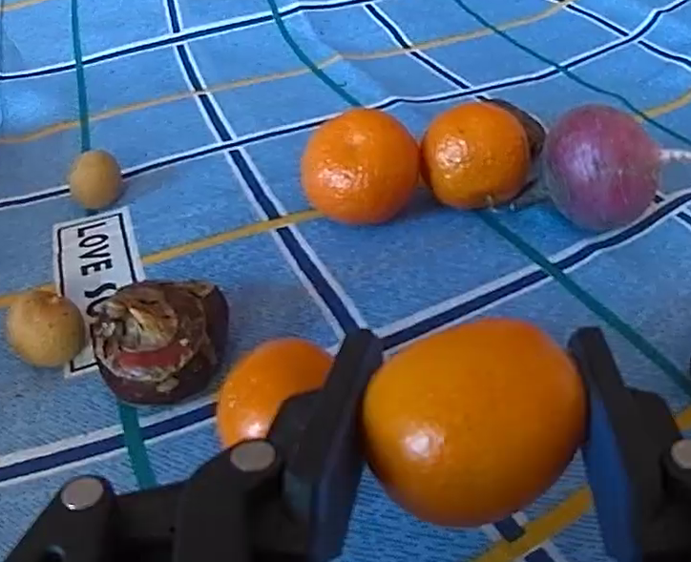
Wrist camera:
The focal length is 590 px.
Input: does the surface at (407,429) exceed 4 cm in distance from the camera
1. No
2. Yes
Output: 2
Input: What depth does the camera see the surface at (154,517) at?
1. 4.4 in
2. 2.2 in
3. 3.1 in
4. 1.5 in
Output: 3
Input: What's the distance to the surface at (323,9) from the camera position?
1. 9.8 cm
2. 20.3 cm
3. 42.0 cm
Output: 3
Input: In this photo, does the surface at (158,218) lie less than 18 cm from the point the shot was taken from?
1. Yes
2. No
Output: 2
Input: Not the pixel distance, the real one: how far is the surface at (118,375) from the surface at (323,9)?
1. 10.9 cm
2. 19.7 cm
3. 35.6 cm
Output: 3
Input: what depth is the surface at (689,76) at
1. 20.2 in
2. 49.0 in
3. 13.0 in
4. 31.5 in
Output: 3
